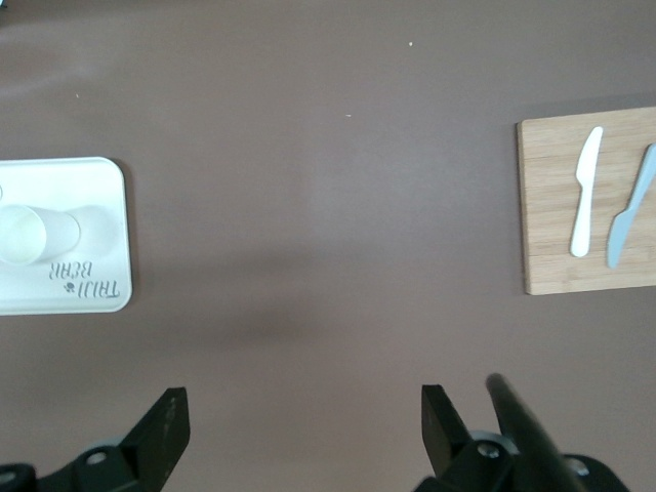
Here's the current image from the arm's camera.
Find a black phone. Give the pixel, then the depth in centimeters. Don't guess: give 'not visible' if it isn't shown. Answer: not visible
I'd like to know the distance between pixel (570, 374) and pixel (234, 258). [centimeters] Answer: 50.9 cm
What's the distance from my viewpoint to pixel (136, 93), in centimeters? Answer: 55.0 cm
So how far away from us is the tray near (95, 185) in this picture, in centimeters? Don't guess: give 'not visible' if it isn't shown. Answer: 56.0 cm
